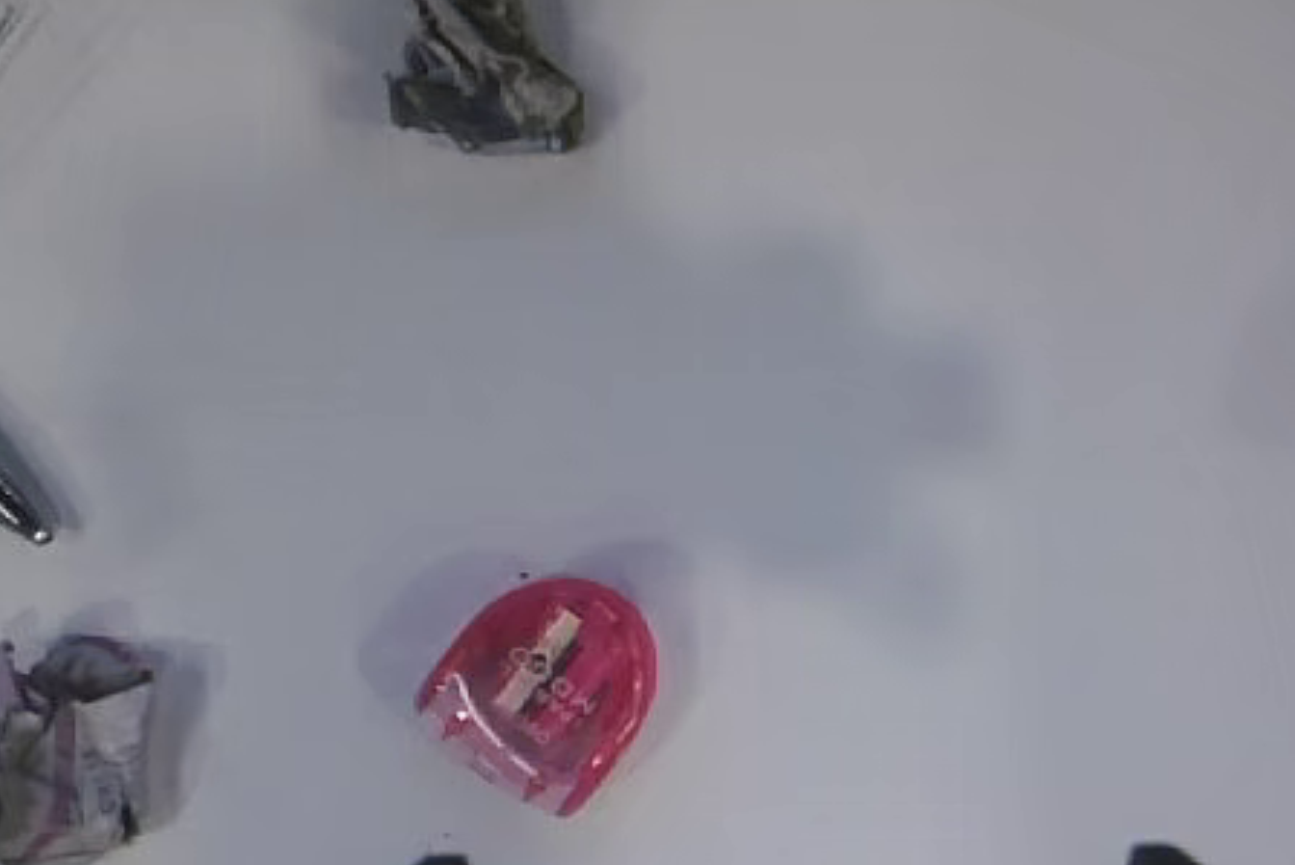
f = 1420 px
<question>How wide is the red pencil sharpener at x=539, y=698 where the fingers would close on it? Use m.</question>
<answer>0.036 m.</answer>
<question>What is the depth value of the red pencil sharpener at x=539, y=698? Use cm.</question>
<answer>25.5 cm.</answer>
